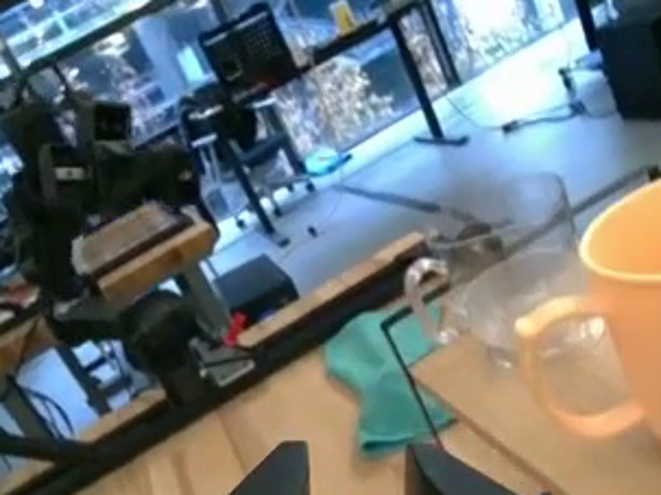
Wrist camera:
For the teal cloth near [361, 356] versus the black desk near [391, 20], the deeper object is the black desk.
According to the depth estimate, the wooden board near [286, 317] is 99 centimeters from the camera.
